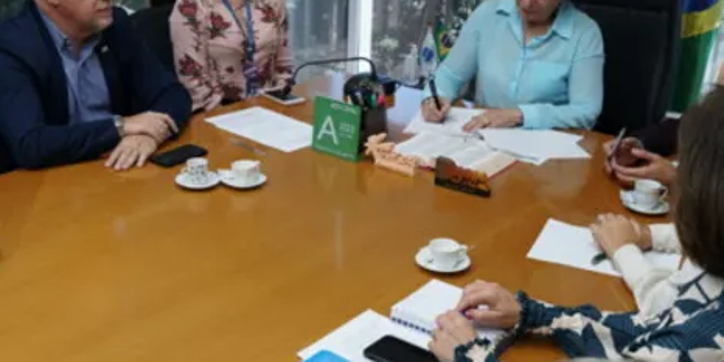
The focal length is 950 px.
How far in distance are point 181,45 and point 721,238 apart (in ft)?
6.83

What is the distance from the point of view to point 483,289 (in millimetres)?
1574

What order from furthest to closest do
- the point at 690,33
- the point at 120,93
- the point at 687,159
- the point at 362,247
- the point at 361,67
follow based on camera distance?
the point at 361,67 → the point at 690,33 → the point at 120,93 → the point at 362,247 → the point at 687,159

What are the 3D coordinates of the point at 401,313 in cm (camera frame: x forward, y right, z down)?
(161, 7, 22)

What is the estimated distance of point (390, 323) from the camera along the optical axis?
5.27 feet

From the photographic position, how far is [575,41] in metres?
2.82

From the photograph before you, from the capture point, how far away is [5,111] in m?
2.30

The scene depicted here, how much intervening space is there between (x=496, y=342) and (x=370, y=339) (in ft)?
0.67

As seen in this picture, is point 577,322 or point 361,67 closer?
point 577,322

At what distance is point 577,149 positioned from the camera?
98.9 inches

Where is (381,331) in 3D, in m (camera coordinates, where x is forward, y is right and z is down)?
(1.58, 0.03, 0.25)

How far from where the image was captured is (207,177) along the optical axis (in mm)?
2168

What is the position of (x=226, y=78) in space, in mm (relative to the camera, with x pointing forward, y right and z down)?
(3077, -444, -334)

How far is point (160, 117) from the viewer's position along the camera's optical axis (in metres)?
2.43

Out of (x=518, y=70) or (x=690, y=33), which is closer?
(x=518, y=70)

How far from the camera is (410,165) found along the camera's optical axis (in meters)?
2.28

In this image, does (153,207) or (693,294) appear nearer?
(693,294)

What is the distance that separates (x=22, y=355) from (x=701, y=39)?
283cm

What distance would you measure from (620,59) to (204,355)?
1.96 meters

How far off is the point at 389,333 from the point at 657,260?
2.04ft

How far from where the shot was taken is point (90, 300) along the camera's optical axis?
1.65 meters

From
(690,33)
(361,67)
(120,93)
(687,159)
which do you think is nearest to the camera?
(687,159)

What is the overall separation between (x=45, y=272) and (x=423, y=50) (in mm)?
2994
